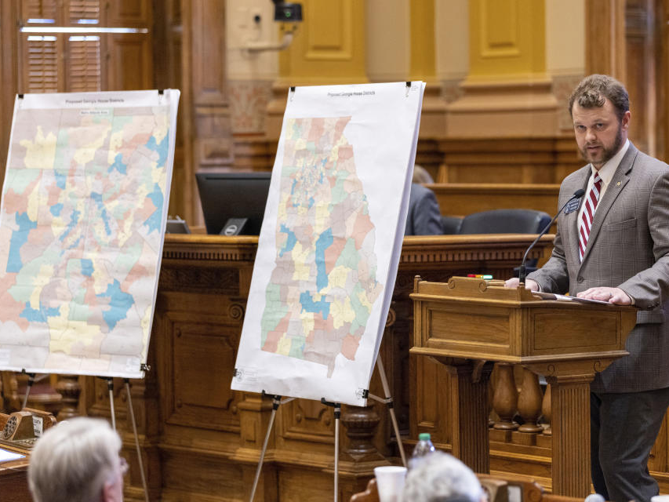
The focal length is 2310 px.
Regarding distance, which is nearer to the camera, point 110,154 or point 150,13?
point 110,154

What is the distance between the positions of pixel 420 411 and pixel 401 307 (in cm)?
41

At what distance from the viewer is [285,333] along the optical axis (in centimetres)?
790

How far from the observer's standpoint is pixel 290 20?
16580 millimetres

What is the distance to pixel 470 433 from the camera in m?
6.47

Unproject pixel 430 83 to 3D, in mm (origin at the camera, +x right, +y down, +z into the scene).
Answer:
(748, -1309, 18028)

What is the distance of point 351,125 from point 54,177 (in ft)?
6.02

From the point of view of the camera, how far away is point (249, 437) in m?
9.00

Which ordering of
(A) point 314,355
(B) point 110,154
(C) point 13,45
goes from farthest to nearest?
1. (C) point 13,45
2. (B) point 110,154
3. (A) point 314,355

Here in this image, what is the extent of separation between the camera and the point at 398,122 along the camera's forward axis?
25.0 feet

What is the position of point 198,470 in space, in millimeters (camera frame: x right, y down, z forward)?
(-562, 909, 9565)

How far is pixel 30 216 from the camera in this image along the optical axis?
9.29m

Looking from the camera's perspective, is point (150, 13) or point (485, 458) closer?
point (485, 458)

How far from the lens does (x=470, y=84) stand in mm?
17558

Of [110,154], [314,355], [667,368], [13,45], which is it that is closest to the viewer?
[667,368]

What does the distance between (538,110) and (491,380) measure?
26.8ft

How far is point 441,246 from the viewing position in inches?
338

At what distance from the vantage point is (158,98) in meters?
8.93

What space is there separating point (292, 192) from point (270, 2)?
29.5 ft

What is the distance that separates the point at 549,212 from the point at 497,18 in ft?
10.3

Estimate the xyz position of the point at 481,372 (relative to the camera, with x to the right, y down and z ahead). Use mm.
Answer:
(420, 348, 6572)

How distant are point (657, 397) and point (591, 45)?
1066cm

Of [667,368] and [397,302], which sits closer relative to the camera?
[667,368]
